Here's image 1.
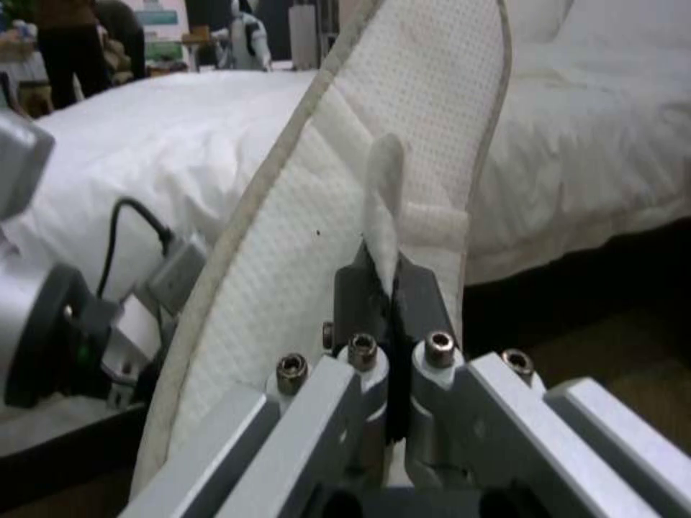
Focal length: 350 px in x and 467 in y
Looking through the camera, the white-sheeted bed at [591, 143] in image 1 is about 62.8 cm away.
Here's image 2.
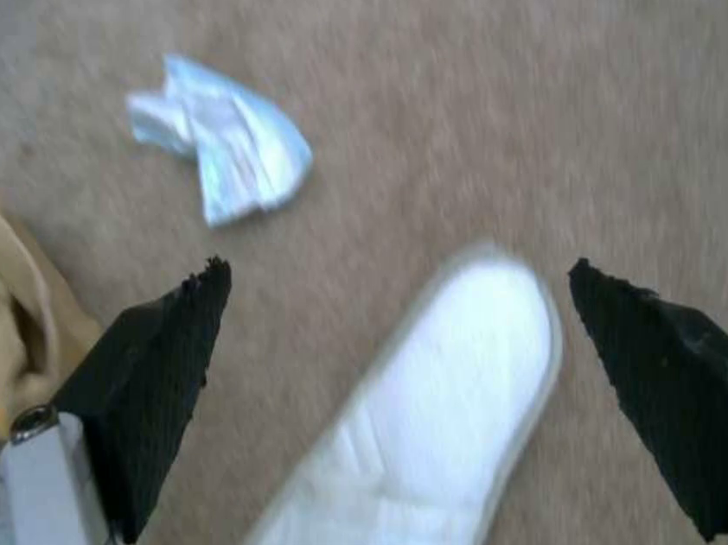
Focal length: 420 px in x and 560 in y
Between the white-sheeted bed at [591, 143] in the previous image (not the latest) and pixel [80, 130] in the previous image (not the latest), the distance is 86.9 cm.
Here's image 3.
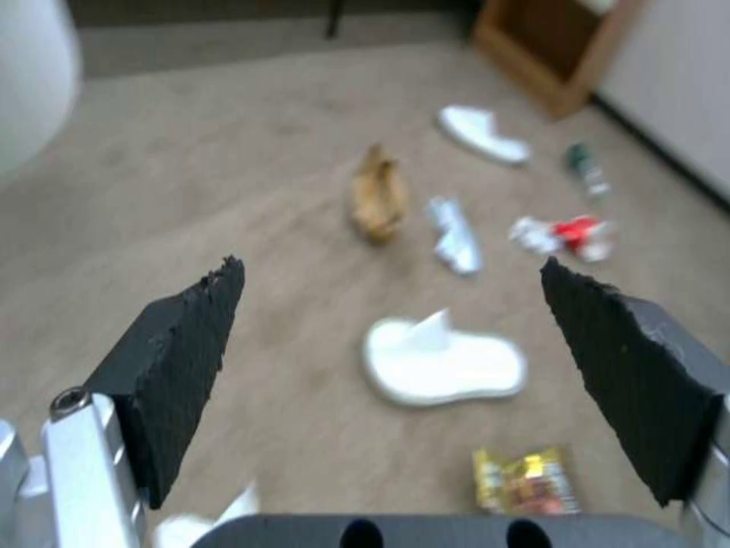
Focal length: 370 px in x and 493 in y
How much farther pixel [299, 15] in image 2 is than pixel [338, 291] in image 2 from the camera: 10.1 cm.
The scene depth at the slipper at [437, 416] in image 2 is 22.1 cm.
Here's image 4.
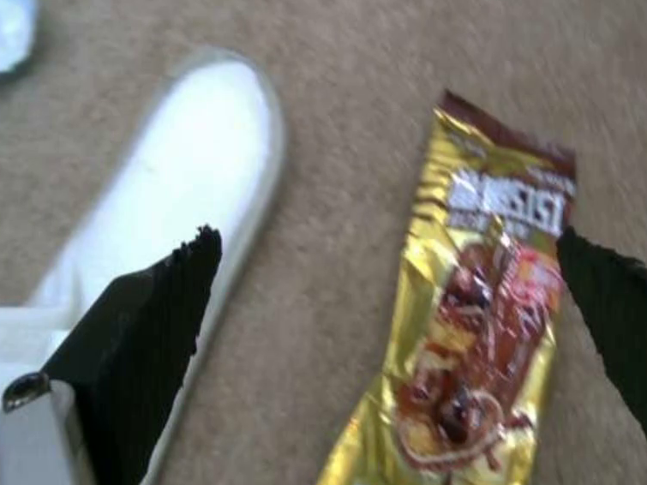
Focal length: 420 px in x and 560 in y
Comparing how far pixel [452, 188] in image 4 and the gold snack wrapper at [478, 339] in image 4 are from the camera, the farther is pixel [452, 188] in image 4.
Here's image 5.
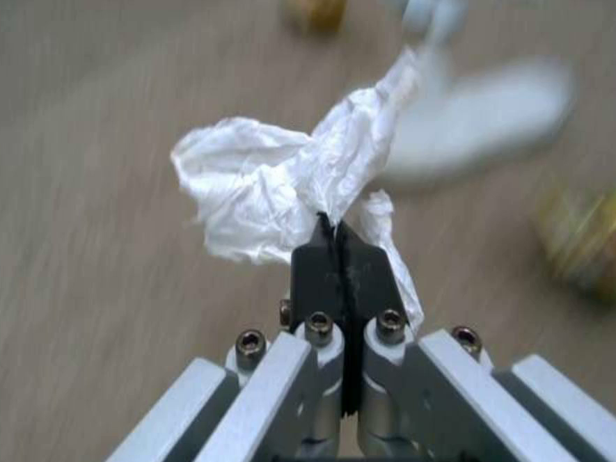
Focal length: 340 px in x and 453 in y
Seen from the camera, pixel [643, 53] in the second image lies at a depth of 34.3 cm.
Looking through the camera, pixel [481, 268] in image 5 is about 29.8 cm away.
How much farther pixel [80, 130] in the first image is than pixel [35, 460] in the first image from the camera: 11.0 cm.
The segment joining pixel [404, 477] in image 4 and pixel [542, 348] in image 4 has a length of 7.1 cm.
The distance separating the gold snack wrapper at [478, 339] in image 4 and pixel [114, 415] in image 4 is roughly 13.6 cm.
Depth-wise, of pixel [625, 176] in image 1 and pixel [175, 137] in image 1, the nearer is pixel [175, 137] in image 1.
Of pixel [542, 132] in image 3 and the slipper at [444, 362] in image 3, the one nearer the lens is the slipper at [444, 362] in image 3.
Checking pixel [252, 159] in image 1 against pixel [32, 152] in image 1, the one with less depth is pixel [32, 152] in image 1.
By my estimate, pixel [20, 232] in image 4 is 24.3 cm from the camera.
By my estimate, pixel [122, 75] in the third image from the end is 72.0 cm from the camera.
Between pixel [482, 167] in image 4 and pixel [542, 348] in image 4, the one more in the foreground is pixel [542, 348] in image 4.
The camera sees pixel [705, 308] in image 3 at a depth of 91.4 cm.
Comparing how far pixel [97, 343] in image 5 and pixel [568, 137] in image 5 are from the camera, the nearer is pixel [97, 343] in image 5.
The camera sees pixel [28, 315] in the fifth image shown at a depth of 26.2 cm.
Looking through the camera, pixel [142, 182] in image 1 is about 41.3 cm away.
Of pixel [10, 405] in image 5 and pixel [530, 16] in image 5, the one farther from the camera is pixel [530, 16] in image 5.
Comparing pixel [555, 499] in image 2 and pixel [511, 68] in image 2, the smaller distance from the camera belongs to pixel [555, 499] in image 2.
